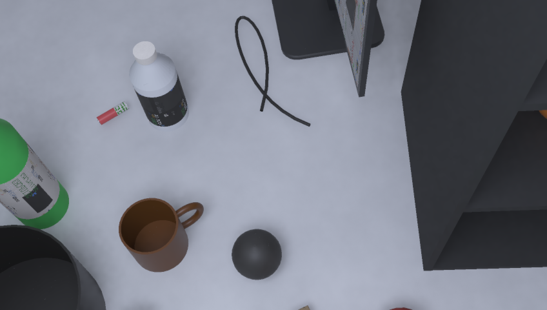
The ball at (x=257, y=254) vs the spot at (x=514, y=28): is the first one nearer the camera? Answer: no
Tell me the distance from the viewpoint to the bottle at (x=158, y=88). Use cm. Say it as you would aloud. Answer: eighty-eight centimetres
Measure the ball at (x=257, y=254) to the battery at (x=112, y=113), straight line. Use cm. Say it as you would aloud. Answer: thirty-four centimetres
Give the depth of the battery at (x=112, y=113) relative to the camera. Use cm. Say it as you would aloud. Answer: ninety-eight centimetres
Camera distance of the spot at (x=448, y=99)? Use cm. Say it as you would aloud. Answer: sixty-eight centimetres
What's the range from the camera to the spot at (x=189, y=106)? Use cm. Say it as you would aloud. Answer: one hundred centimetres
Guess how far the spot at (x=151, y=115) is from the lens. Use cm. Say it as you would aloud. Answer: ninety-four centimetres
